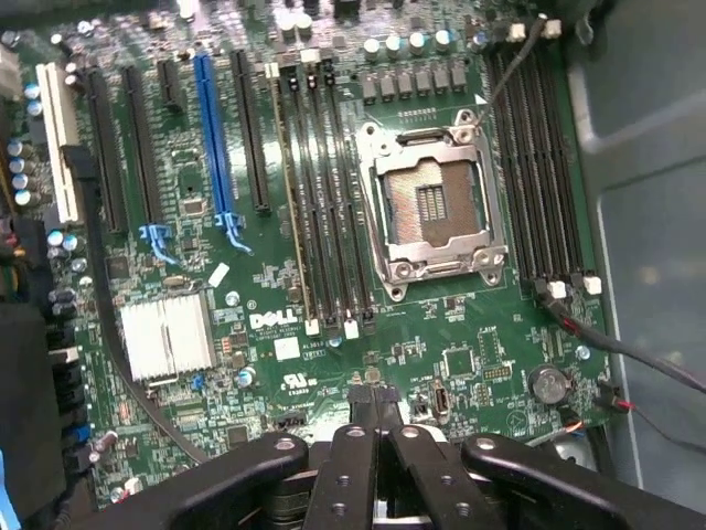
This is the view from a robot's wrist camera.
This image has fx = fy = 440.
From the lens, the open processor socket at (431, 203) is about 0.25 metres away.
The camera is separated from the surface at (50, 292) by 0.23 metres.
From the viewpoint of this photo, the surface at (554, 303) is 0.23 metres away.
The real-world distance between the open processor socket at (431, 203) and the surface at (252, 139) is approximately 0.11 metres.
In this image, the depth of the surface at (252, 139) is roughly 0.24 metres.
